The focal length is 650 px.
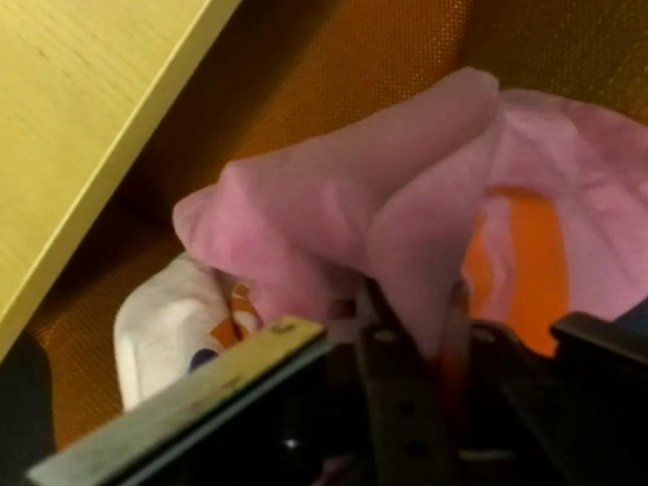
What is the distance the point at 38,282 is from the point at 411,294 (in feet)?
1.134

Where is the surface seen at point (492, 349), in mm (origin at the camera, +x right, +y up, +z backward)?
(32, -20, -126)

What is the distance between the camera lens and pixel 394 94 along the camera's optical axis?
65.3 cm

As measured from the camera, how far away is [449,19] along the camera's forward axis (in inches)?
25.52

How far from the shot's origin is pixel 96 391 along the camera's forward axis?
0.437 metres

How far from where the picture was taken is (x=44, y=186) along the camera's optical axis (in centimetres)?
41.7

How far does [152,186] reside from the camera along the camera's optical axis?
679 millimetres

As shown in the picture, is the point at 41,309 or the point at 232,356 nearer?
the point at 232,356

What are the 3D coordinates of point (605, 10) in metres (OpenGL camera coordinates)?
(0.139, 0.116, -0.331)

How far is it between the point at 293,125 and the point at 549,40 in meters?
0.335

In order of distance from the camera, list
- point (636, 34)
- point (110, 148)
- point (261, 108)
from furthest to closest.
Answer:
1. point (261, 108)
2. point (110, 148)
3. point (636, 34)

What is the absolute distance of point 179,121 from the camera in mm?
668

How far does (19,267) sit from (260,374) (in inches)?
14.22

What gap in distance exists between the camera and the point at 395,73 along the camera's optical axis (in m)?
0.651

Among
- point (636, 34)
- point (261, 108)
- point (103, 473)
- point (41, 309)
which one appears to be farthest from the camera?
point (261, 108)

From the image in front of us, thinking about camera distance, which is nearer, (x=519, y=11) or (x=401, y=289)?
(x=401, y=289)

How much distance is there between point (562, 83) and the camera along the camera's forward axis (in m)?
0.331

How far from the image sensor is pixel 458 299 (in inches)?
5.84

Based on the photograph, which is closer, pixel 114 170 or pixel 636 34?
pixel 636 34

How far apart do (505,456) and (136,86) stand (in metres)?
0.359

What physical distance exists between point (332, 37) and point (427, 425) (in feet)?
1.980

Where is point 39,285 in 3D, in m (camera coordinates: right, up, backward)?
(-0.192, -0.029, -0.428)

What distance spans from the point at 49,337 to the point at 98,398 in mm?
78
